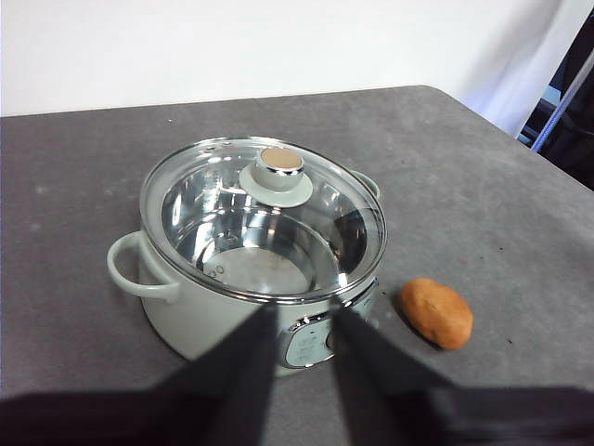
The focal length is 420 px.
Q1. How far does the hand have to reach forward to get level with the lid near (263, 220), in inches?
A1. 14.8 inches

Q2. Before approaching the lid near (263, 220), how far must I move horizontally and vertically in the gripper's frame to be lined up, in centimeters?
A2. 5.1 centimeters left / 10.7 centimeters down

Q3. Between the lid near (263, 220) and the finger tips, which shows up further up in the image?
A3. the lid near (263, 220)

